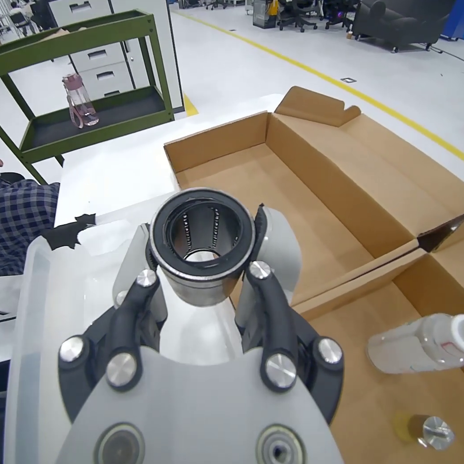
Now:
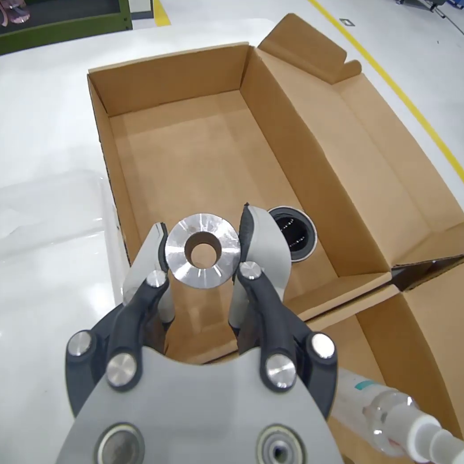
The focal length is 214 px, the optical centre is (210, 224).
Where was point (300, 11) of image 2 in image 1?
[302, 82]
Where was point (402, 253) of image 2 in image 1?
[423, 228]
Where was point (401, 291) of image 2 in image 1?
[428, 252]
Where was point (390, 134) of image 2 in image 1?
[397, 152]
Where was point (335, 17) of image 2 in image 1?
[336, 79]
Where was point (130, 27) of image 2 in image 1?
[172, 119]
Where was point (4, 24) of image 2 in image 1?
[80, 126]
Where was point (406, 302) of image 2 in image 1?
[436, 260]
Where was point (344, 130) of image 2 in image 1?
[353, 153]
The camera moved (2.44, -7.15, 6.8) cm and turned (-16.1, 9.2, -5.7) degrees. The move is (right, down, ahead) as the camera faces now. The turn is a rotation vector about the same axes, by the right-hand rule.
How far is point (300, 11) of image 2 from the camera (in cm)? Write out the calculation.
Same point in image 1: (302, 82)
Lens distortion: too large to triangulate
Depth by eye ≈ 163.7 cm
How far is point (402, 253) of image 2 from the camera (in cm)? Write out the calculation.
Same point in image 1: (423, 228)
Lens distortion: too large to triangulate
Depth by eye ≈ 19.6 cm
